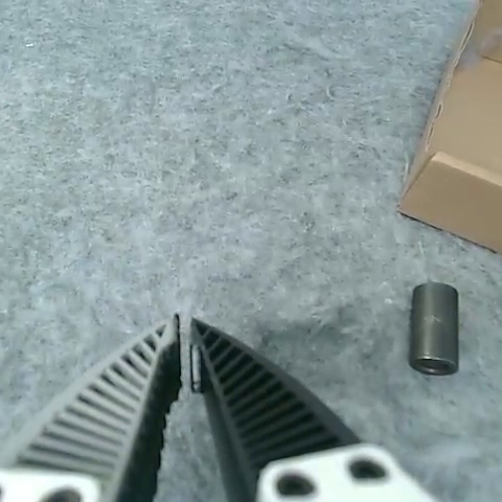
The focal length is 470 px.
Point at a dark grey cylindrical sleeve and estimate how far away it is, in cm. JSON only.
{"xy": [435, 319], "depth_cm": 19.2}
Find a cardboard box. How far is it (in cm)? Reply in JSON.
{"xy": [483, 157], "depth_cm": 26.8}
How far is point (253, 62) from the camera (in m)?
0.280
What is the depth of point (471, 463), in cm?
17.7
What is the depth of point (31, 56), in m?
0.281
